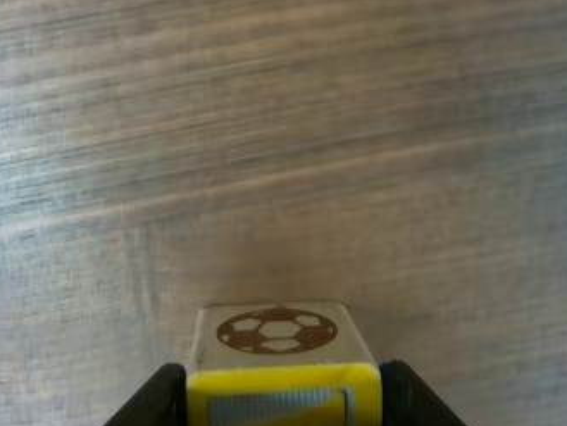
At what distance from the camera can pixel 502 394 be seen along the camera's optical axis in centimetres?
12.4

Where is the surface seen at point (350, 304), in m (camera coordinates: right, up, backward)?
(0.014, -0.019, -0.119)

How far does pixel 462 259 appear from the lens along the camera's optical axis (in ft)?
0.390

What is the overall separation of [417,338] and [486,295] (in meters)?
0.017

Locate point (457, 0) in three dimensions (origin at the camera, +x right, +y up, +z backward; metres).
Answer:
(0.035, 0.043, -0.111)

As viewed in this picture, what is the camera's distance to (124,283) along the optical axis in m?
0.116

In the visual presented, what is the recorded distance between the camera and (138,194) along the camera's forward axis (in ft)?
0.371

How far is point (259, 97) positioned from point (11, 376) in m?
0.077

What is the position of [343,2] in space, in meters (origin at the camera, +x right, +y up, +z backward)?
(0.012, 0.042, -0.109)

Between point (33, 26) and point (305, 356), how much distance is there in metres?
0.080

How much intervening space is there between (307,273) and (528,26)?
68 mm

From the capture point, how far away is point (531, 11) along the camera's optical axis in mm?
112

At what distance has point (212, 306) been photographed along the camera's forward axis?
0.382 ft

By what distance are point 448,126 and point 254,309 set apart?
0.054 meters

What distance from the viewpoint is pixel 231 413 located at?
0.265 ft

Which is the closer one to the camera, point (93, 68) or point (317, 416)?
point (317, 416)

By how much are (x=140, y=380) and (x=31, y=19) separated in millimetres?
76

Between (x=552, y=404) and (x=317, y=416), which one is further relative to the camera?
(x=552, y=404)

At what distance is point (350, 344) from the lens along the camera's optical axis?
0.296 ft

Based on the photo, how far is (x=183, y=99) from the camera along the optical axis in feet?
0.363
